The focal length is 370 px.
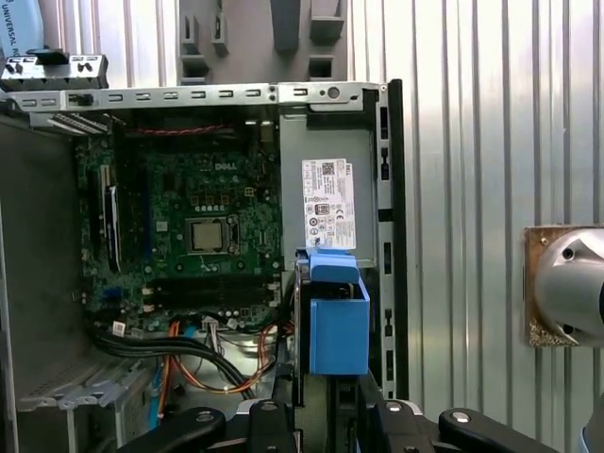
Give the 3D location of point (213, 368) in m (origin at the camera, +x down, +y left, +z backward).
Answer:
(0.178, 0.114, -0.480)

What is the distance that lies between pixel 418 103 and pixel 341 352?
0.42 metres

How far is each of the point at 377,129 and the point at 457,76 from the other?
0.24 metres

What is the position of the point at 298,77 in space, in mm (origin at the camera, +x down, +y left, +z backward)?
(-190, 4, -462)

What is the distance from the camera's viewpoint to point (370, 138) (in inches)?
12.41

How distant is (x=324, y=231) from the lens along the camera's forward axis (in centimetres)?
31.8

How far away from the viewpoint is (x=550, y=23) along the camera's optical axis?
1.544ft

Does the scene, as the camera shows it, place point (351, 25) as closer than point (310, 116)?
No

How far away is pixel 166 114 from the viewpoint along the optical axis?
0.31 metres

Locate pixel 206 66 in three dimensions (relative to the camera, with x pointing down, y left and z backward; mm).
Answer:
(-193, 113, -435)

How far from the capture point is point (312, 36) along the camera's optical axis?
0.45 meters

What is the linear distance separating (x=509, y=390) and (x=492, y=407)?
0.03 m

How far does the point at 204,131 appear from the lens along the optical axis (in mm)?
310

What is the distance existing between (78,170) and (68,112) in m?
0.17

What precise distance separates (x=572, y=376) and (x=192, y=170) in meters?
0.56

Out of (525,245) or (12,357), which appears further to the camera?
(525,245)

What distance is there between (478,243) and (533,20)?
0.29 m

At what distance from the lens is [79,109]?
297mm

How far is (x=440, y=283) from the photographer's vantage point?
482 mm

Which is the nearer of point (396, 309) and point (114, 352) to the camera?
point (396, 309)

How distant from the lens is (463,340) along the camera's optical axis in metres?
0.49

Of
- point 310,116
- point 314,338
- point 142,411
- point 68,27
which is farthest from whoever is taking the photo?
point 68,27

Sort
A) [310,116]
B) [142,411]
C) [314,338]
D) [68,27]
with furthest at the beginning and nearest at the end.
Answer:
[68,27]
[142,411]
[310,116]
[314,338]
